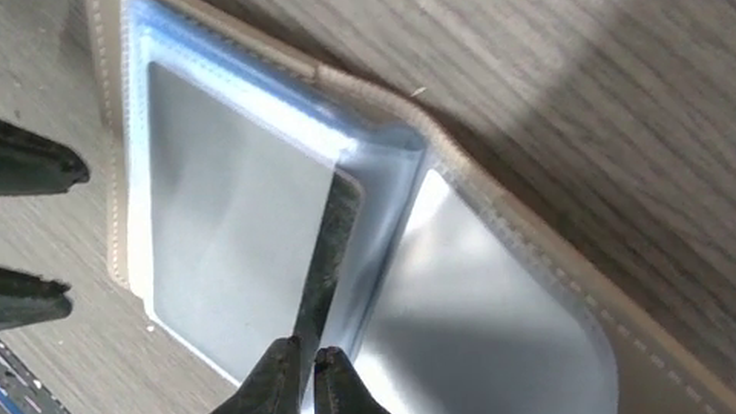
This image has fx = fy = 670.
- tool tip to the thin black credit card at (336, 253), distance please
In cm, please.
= 3.2
